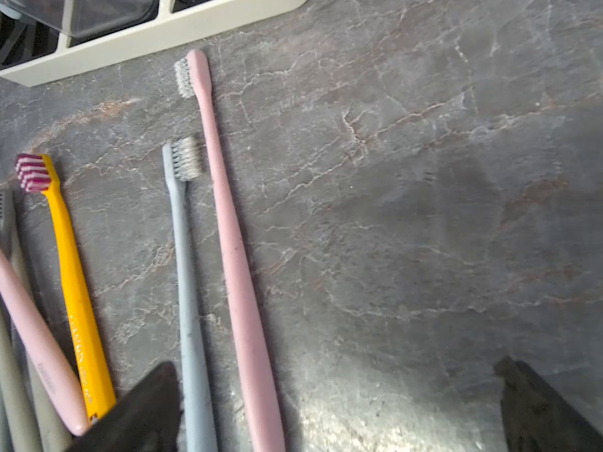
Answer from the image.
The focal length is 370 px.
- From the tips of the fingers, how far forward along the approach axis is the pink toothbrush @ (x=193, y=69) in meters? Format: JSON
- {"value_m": 0.128}
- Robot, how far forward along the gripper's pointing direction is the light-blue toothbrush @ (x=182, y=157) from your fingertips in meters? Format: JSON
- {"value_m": 0.105}
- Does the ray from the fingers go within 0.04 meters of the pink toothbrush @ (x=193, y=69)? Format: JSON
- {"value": false}
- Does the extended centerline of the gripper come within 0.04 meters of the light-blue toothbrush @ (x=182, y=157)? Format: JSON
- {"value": false}
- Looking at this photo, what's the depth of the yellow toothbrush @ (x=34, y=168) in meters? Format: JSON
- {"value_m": 0.216}
